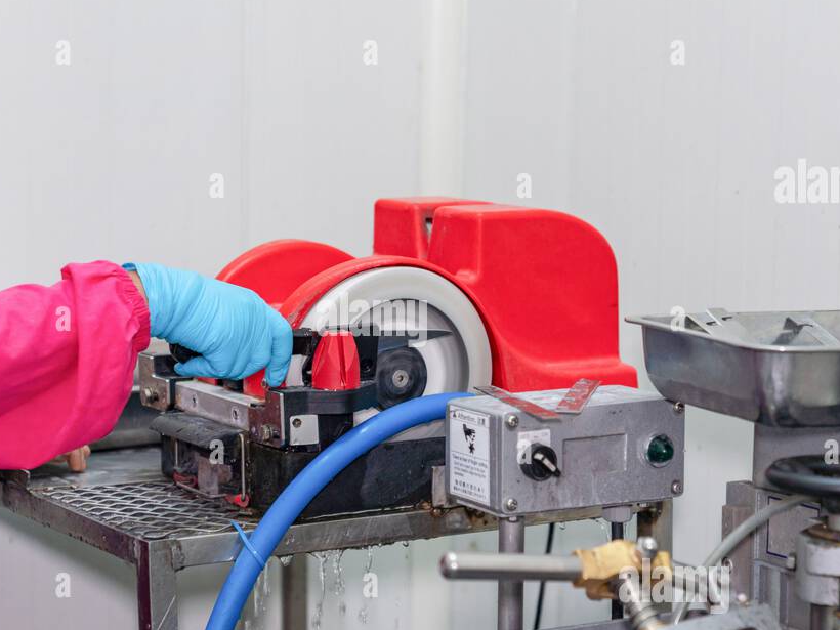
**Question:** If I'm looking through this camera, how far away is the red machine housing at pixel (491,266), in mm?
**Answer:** Depth: 2062 mm.

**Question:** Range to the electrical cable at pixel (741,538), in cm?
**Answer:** I'd say 167 cm.

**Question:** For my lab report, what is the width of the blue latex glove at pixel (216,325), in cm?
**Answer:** My estimate is 8 cm.

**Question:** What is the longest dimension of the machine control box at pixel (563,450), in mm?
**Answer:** Maybe 184 mm.

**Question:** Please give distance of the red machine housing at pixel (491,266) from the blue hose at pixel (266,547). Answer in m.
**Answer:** approx 0.35 m

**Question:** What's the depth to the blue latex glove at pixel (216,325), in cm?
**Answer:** Roughly 188 cm.

